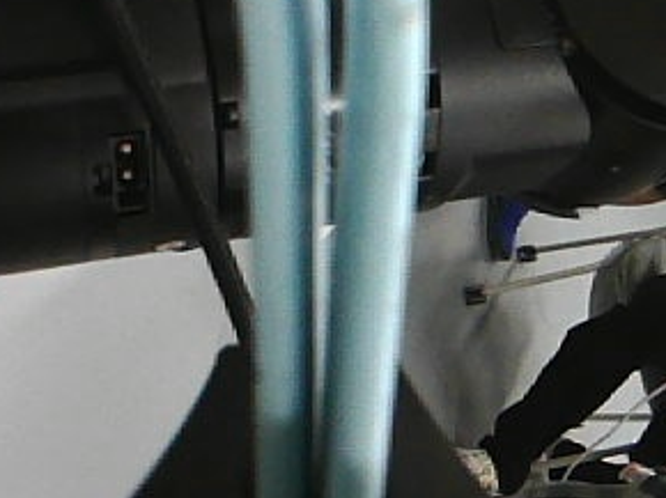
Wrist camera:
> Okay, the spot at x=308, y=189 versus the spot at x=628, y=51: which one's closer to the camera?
spot at x=308, y=189
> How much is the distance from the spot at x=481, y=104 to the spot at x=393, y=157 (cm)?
12.7
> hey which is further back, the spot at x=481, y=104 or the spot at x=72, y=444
spot at x=72, y=444
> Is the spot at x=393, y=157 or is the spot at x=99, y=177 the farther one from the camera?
spot at x=99, y=177
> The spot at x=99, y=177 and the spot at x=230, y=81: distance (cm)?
2.8
